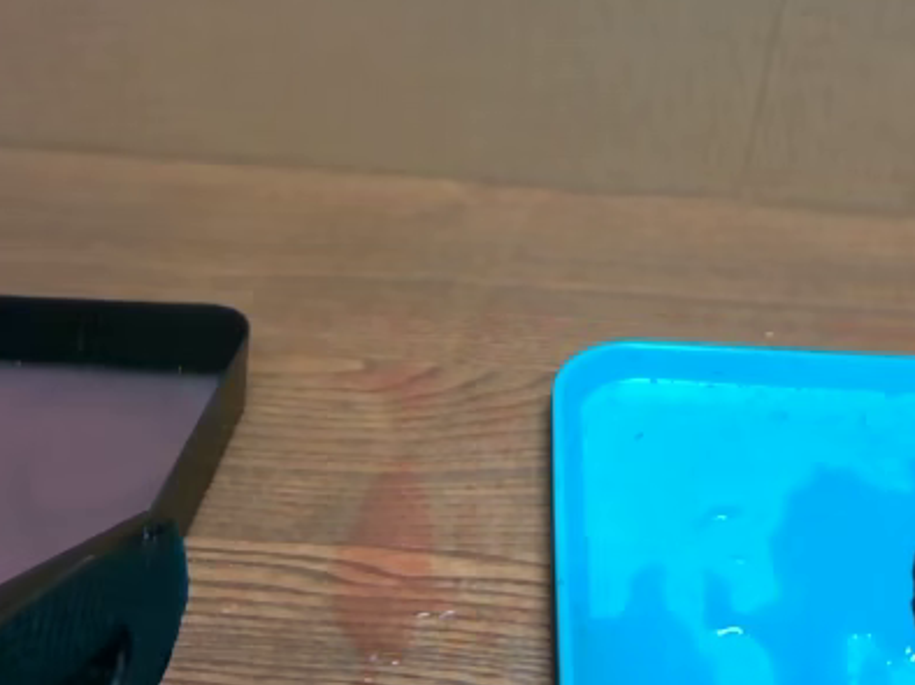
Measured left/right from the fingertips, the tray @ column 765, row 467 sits 9.7 cm to the right.
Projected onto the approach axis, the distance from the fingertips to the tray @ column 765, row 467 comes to 20.4 cm.
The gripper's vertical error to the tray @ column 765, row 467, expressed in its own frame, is 15.4 cm down.
